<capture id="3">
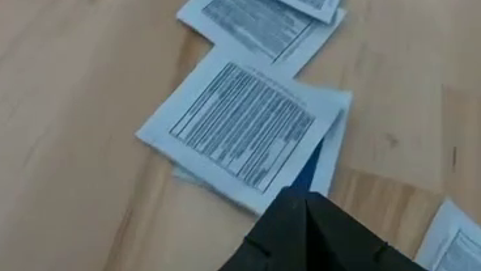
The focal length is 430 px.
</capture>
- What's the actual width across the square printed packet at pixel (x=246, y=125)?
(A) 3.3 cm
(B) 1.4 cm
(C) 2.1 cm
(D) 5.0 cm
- D
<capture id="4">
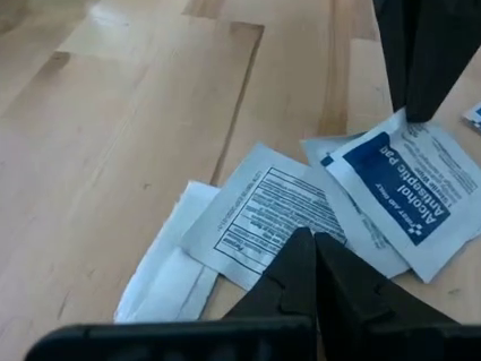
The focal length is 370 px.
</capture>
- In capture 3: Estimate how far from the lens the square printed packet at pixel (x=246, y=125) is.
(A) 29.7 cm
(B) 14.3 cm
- B
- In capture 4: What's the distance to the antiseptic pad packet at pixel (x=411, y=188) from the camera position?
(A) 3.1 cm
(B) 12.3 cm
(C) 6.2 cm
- B
